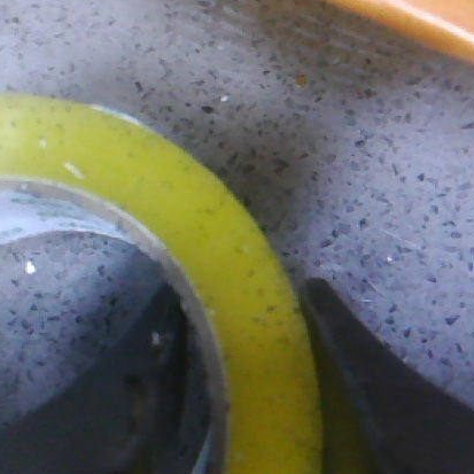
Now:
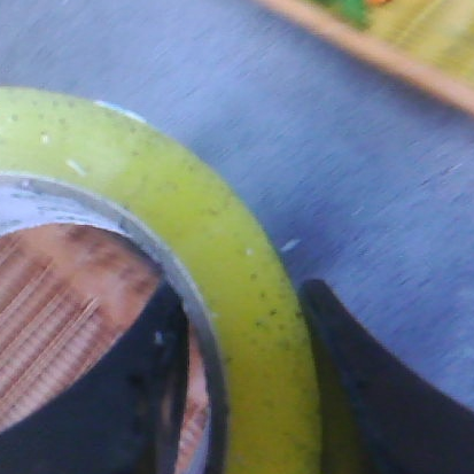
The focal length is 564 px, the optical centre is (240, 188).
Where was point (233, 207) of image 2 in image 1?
moved
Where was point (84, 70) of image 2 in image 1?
out of view
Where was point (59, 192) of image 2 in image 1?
moved
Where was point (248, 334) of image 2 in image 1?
moved
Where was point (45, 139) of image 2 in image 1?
moved
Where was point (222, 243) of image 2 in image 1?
moved
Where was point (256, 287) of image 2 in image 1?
moved
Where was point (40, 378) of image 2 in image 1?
out of view
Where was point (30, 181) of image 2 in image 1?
moved
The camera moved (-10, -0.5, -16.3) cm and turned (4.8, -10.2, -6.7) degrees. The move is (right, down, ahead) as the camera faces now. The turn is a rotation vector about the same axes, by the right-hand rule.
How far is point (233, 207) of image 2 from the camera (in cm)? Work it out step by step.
Same point in image 1: it moved, so can't triangulate
Estimated depth ≈ 9.8 cm
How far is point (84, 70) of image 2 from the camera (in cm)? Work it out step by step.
Same point in image 1: out of view, so can't triangulate
Estimated depth ≈ 38.6 cm
